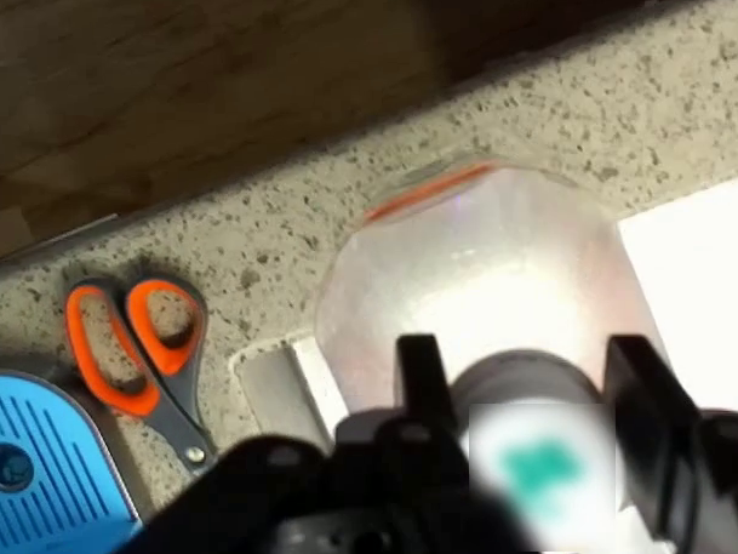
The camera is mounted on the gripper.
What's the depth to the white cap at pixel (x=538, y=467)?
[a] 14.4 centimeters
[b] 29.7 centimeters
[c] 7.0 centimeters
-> a
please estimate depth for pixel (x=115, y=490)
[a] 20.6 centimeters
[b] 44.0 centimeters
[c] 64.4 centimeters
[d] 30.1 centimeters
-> b
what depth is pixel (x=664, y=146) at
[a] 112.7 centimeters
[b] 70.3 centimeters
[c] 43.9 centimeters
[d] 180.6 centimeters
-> c
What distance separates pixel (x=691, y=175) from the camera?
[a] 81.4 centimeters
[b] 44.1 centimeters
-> b
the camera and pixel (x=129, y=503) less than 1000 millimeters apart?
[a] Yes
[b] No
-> a
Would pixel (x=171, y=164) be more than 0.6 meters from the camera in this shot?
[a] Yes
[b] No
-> a
